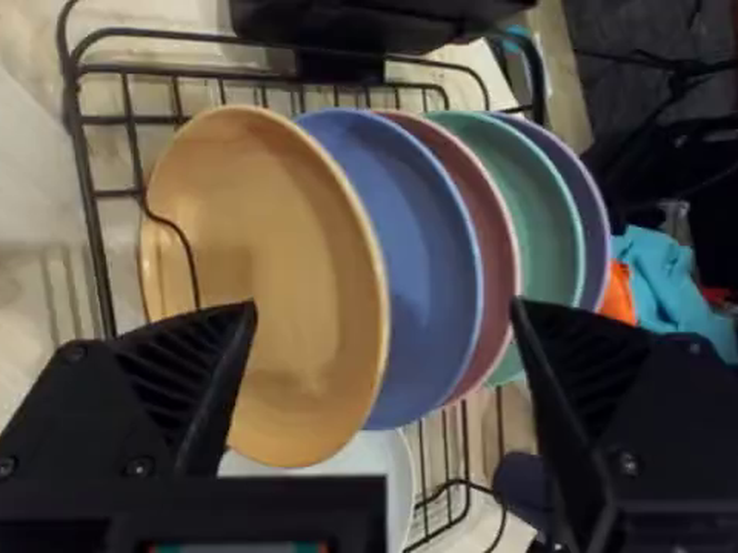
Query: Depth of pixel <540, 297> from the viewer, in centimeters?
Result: 33.6
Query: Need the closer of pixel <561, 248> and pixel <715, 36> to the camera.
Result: pixel <561, 248>
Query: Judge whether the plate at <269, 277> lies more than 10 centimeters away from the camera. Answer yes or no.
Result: Yes.
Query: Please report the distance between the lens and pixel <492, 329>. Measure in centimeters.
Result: 28.1
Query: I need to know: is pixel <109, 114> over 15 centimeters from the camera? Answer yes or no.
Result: Yes.
